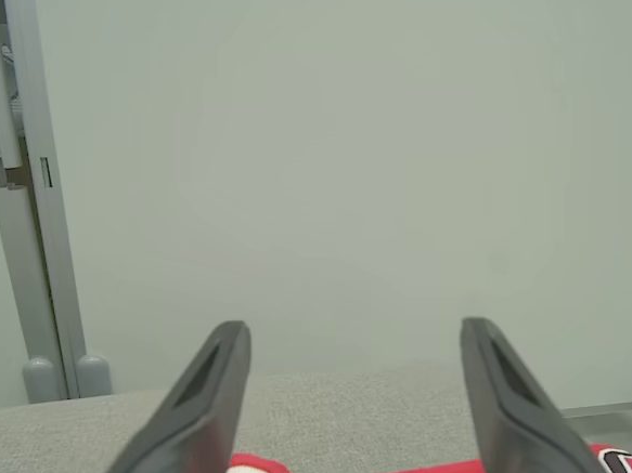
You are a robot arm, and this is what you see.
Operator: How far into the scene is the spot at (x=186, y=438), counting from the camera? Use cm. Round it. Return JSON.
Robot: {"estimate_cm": 8}
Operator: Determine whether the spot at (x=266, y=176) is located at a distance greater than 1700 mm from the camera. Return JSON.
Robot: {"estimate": false}
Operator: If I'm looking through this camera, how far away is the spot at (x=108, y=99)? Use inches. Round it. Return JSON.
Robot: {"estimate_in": 26}
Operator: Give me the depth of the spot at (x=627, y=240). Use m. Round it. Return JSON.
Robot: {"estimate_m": 0.84}
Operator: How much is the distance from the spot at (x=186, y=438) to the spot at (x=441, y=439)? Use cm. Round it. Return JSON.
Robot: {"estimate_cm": 32}
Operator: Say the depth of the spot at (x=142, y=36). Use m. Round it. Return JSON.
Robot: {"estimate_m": 0.64}
